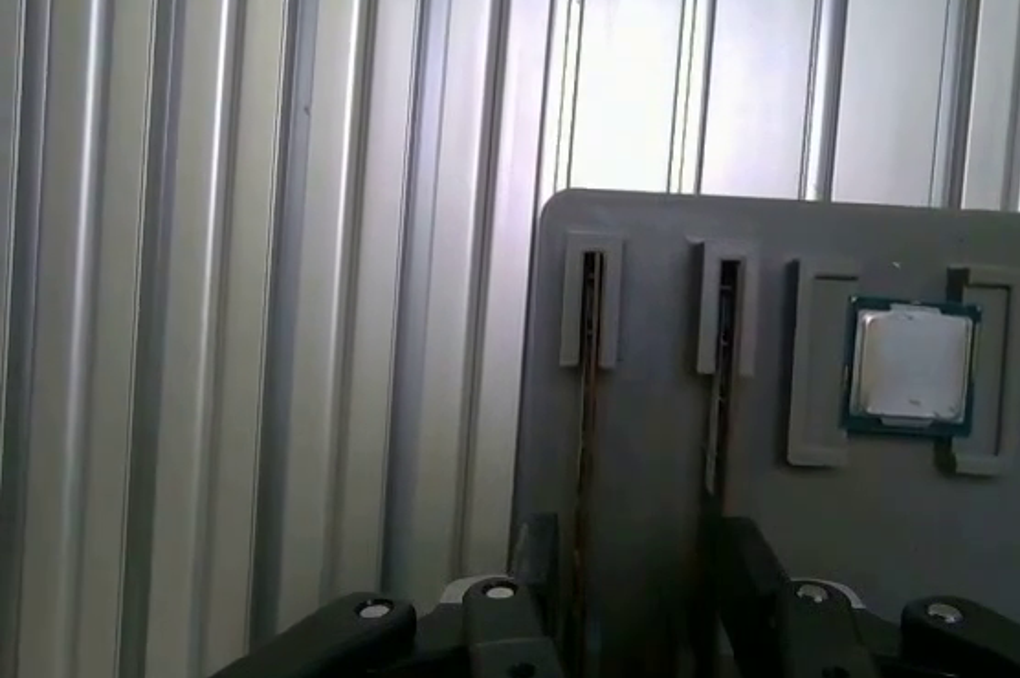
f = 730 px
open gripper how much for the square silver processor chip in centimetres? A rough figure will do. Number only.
3
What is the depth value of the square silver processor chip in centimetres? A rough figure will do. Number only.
20
